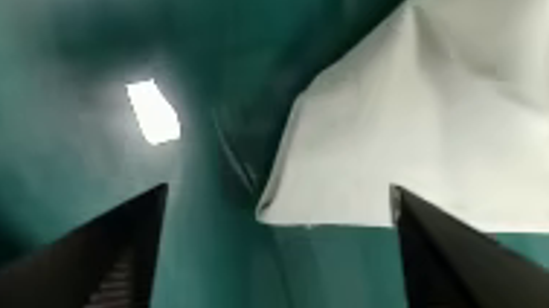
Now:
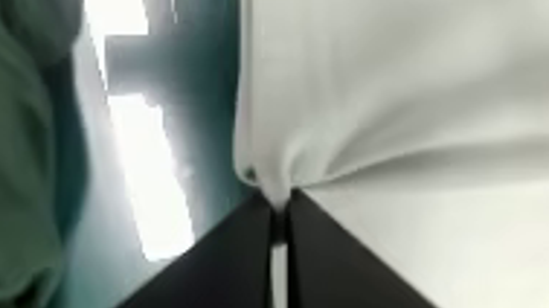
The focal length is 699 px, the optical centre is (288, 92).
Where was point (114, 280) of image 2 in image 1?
[6, 79]
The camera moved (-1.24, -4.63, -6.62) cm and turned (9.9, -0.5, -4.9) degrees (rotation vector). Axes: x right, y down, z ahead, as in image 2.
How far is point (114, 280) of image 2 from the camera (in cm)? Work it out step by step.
In image 1: (6, 79)
Lens distortion: small
With the camera's turn undone = (6, 79) rotated by (-9.9, 0.5, 4.9) degrees = (8, 176)
Parallax in x = 8 - 114 = -106 px
Pixels from centre = 8 - 288 = -280 px
Depth = (focal length * move right - pixels from centre * move ahead) / parallax = (699 * (-1.24) - (-280) * (-6.62)) / (-106) = (-866.76 - 1853.6) / (-106) = -2720.36 / (-106) = 25.7 cm
